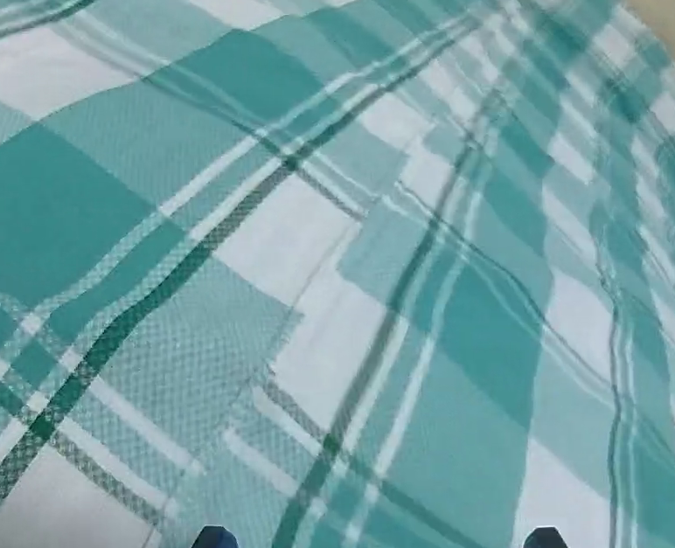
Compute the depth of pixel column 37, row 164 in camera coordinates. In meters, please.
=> 0.18m
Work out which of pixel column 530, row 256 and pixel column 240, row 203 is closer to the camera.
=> pixel column 240, row 203
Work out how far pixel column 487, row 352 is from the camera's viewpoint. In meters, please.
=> 0.27m
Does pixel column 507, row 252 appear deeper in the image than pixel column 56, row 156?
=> yes
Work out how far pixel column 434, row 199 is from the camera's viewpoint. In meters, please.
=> 0.33m
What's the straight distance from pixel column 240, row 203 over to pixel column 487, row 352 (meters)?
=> 0.14m
